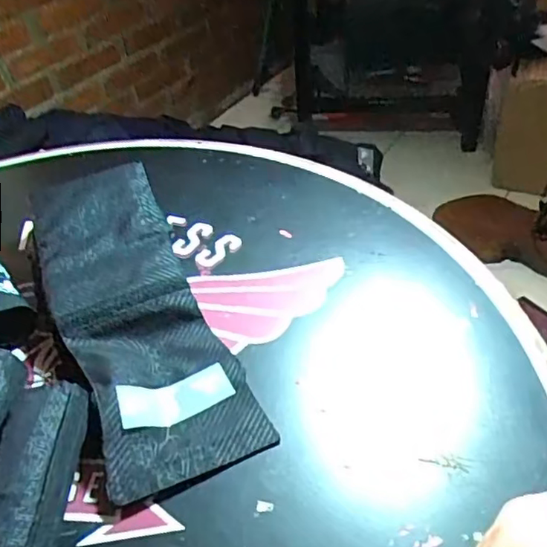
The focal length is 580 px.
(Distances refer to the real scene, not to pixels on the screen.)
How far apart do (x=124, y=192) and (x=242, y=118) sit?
156.6cm

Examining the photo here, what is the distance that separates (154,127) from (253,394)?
1.10m

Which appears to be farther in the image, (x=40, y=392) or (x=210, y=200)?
(x=210, y=200)

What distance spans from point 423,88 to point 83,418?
5.126ft

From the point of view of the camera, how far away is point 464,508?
1.384 ft

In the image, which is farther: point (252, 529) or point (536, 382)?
point (536, 382)

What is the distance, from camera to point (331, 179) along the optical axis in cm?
76.2

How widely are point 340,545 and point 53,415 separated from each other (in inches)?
9.38

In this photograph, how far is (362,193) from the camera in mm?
731

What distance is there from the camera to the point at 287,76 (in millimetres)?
2115

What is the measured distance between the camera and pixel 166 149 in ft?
2.84

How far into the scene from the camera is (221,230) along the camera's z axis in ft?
2.28

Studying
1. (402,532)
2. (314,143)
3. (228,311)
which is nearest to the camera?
(402,532)

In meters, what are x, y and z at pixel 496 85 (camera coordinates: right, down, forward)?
(0.548, -0.462, 1.435)

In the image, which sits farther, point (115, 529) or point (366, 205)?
point (366, 205)

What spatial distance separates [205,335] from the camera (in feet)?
1.86

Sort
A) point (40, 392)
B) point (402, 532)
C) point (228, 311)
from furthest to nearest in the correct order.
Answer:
point (228, 311) > point (40, 392) > point (402, 532)

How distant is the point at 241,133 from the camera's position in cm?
147.6

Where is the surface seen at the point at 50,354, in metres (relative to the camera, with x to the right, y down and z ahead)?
(-0.223, 0.081, 0.583)

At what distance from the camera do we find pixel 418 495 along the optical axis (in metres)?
0.43

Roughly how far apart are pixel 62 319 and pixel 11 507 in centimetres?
19.9

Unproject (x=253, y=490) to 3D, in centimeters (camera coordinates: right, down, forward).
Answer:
(-1.6, 16.7, 44.9)

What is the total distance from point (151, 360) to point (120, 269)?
109 millimetres
